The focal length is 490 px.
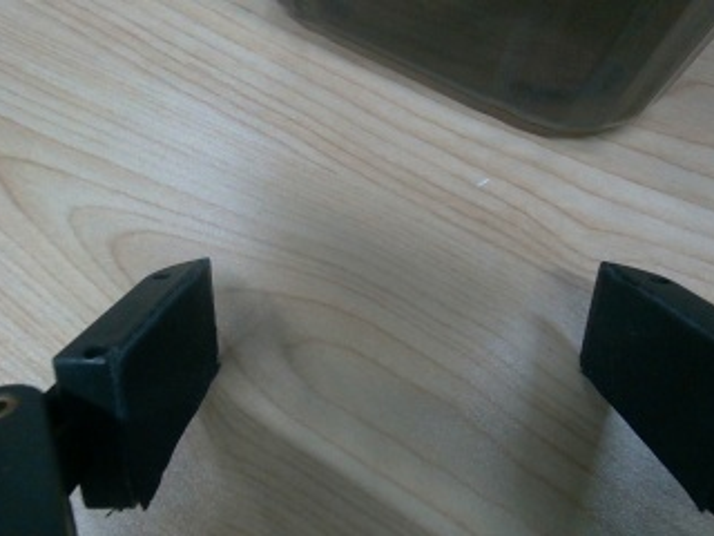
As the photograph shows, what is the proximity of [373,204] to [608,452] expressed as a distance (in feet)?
0.240

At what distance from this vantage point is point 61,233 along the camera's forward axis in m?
0.117

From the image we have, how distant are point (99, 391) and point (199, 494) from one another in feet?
0.132

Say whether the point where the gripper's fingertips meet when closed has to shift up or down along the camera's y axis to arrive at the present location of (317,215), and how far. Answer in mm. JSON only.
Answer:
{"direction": "up", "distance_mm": 19}

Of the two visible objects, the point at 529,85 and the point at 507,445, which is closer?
the point at 507,445

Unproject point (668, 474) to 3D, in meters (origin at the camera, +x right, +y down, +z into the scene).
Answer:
(0.059, 0.039, 0.092)

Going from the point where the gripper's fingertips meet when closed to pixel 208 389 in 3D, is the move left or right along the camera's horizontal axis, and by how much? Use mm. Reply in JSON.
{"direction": "left", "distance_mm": 38}

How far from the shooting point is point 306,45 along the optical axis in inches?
5.84

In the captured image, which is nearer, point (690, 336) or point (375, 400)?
point (690, 336)

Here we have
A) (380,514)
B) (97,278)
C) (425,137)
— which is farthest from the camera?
(425,137)

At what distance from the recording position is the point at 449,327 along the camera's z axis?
0.346 feet

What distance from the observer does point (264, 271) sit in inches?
4.40

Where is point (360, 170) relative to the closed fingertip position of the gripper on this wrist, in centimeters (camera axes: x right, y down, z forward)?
(-0.7, -3.2, 1.3)

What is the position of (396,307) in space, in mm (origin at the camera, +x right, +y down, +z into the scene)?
(9, 9, 108)

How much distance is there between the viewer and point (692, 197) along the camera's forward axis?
4.81 inches

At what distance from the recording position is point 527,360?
10.2 cm

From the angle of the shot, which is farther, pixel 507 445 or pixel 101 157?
pixel 101 157

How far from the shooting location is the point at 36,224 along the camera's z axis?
118mm

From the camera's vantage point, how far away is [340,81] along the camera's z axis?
14.1cm

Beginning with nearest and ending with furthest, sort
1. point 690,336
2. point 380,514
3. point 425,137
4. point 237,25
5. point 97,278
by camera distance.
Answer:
point 690,336 → point 380,514 → point 97,278 → point 425,137 → point 237,25

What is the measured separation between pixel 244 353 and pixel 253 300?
0.041 feet

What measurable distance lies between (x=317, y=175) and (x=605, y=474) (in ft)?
0.300

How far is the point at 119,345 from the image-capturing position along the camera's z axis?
0.202ft

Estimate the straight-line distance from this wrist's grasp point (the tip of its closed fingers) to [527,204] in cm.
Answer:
4.2

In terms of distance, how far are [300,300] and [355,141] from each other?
1.89 inches

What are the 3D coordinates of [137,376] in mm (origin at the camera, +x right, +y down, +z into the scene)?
(-29, 14, 64)

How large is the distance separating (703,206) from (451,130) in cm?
6.6
